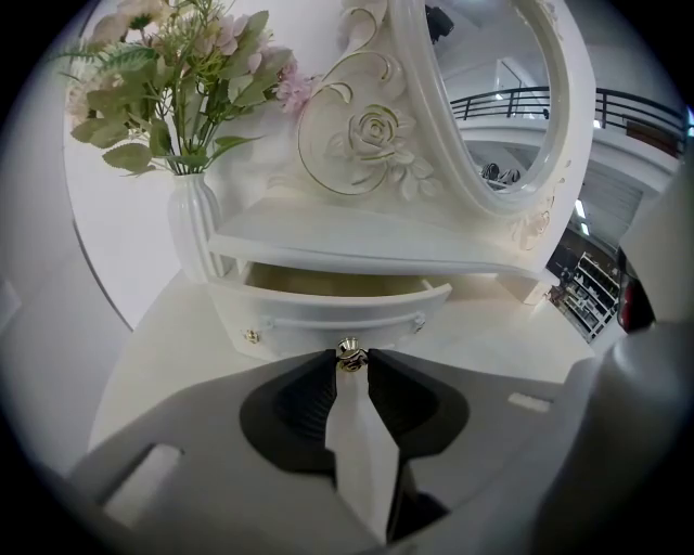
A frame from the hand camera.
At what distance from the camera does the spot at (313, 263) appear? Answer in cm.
10.0
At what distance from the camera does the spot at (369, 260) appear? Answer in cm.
10.8
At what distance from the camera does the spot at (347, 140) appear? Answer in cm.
14.9
